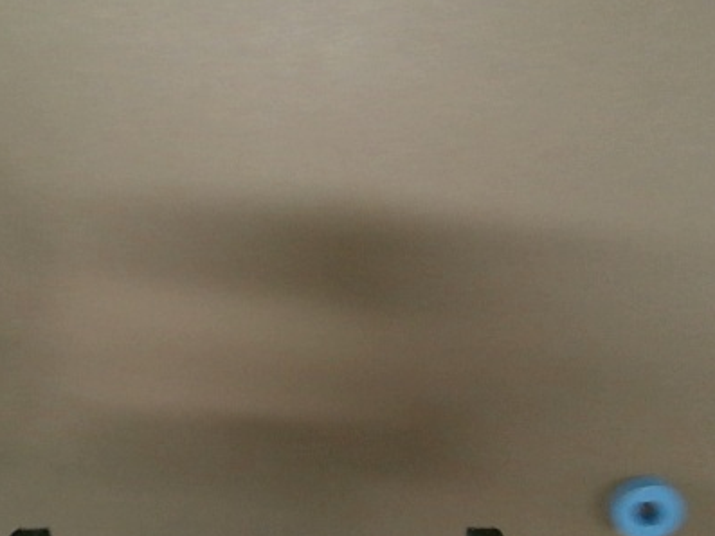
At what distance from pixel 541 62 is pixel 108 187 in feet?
0.524

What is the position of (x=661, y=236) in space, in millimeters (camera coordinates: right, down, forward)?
(111, -11, 264)

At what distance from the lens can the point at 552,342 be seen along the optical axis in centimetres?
27.1

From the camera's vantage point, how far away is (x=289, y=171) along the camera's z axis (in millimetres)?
251

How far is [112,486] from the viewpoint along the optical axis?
0.275 meters

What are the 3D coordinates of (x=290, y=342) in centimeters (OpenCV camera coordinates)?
(-2.6, 2.9, 26.6)

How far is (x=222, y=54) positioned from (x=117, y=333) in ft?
0.364

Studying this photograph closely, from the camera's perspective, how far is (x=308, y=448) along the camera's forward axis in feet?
0.904

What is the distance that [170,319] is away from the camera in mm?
261

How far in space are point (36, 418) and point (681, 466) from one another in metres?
0.257

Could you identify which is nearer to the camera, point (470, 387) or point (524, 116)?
point (524, 116)

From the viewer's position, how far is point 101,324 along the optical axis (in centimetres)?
26.0

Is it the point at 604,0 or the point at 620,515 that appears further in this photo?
the point at 620,515

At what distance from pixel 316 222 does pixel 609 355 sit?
123mm

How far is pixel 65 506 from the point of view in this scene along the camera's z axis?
0.275 m

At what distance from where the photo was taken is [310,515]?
0.282 metres

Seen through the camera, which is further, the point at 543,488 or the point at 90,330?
the point at 543,488

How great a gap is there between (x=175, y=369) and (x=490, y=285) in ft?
0.408

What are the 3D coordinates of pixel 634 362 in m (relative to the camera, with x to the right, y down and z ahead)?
(0.106, 0.036, 0.275)

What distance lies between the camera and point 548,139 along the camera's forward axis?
0.254m

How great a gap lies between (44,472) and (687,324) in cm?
25.8
